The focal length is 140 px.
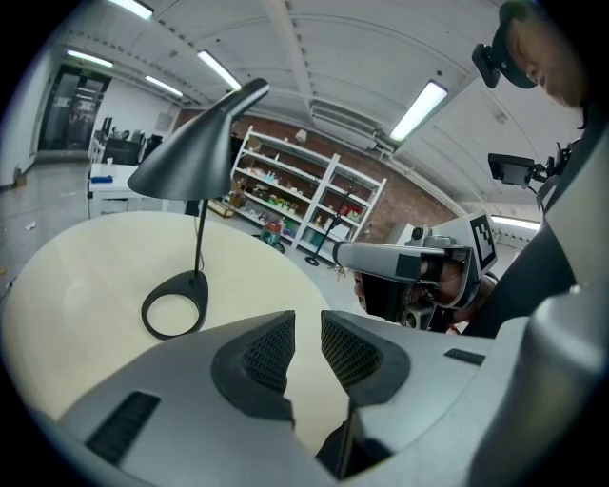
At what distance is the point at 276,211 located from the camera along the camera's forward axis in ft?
10.400

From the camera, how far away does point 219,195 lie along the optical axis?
0.163 metres

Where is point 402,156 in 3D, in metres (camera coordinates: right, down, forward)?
(2.122, -1.861, 2.469)

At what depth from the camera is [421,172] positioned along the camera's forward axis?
2532 mm

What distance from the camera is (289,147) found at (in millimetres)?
2565

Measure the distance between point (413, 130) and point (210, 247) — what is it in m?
2.767

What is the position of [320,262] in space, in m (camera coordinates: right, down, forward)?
(0.322, 0.418, 2.822)

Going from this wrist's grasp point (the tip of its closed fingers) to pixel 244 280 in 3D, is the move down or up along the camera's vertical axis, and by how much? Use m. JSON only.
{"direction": "down", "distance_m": 0.072}

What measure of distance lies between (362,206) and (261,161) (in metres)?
2.527

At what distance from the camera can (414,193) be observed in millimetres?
2691

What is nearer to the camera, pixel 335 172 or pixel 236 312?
pixel 236 312

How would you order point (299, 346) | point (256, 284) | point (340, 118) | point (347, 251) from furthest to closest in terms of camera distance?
1. point (340, 118)
2. point (256, 284)
3. point (299, 346)
4. point (347, 251)

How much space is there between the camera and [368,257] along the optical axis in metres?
0.119

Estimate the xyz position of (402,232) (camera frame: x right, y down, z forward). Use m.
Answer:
(1.878, -0.182, 2.400)

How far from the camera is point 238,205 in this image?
2.821 m

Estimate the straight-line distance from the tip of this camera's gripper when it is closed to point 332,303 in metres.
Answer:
1.849

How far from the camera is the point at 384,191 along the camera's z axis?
9.322ft

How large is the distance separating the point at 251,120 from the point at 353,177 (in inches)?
119.34

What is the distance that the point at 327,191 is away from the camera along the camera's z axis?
3.033 metres

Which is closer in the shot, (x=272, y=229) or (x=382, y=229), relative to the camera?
(x=272, y=229)

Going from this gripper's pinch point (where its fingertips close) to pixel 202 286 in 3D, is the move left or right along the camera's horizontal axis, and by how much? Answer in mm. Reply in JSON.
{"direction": "left", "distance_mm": 269}

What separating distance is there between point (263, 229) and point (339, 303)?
1.585 metres

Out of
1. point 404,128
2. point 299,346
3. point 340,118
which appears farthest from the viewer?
point 340,118

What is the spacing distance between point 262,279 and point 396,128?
232.1 centimetres

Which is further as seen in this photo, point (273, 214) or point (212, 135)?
point (273, 214)

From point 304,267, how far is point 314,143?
2755mm

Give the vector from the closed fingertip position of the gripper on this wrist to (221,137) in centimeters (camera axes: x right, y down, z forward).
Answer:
(-11.9, -19.4, 4.1)
